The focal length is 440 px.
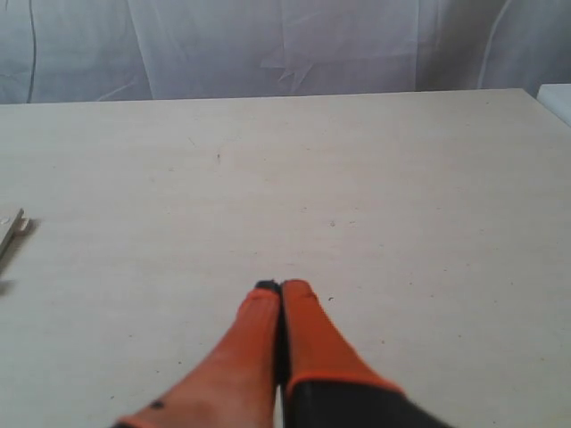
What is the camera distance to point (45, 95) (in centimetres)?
81.4

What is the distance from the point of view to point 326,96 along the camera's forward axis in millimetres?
672

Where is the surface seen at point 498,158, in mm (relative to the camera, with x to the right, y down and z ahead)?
(246, -43, 509)

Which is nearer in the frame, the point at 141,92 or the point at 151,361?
the point at 151,361

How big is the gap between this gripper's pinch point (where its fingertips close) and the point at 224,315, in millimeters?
230

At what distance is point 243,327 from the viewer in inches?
3.52

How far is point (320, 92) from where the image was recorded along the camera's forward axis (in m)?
0.776

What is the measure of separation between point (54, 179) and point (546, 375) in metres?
0.501

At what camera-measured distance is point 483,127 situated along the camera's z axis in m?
0.574

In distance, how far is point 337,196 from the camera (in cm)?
45.8

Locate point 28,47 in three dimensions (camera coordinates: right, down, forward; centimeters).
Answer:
(-43.7, -25.3, 76.0)

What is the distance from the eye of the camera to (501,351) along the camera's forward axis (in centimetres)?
30.4

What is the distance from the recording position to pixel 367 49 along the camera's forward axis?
28.75 inches

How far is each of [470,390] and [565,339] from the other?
0.283 ft

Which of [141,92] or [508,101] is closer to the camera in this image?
[508,101]

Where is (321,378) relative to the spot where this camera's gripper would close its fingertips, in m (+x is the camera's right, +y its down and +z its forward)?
(0.007, -0.002, -0.048)

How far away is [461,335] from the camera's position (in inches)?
12.42

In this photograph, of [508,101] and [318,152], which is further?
[508,101]

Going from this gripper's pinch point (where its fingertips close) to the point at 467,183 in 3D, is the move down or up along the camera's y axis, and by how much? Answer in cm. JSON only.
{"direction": "up", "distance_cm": 4.5}

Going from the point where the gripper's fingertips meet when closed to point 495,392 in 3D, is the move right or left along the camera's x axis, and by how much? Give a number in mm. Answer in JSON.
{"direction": "right", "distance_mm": 134}

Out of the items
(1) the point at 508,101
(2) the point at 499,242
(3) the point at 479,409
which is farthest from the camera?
(1) the point at 508,101

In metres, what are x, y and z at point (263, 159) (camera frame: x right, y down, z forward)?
(-0.025, -0.044, 0.527)

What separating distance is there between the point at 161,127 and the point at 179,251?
0.863 ft

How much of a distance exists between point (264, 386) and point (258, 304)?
31mm

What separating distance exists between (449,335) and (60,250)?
1.109 ft

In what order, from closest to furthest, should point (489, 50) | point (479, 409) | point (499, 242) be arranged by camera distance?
point (479, 409) → point (499, 242) → point (489, 50)

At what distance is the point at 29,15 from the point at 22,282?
0.547 meters
